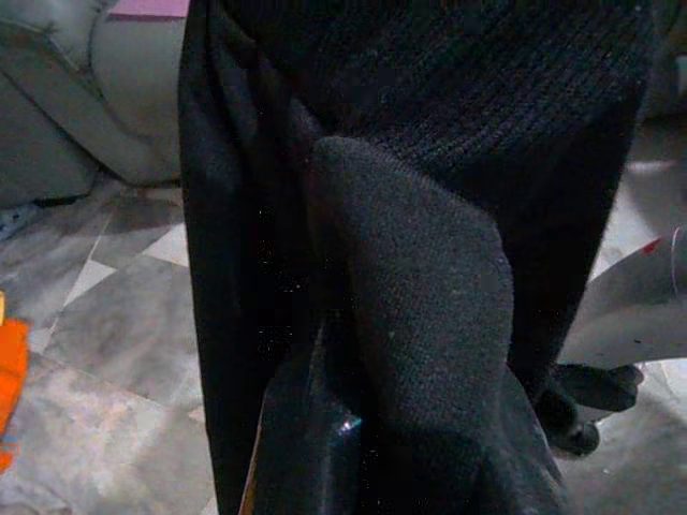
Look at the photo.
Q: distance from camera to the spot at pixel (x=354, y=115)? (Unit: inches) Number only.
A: 2.6
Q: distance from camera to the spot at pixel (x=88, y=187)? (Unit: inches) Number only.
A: 43.5
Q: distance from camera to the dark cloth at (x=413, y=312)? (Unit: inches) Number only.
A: 2.1
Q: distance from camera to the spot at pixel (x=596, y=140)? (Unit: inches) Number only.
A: 2.5
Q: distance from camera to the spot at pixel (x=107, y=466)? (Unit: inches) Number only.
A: 31.7
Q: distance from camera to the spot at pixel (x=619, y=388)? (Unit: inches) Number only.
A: 15.7
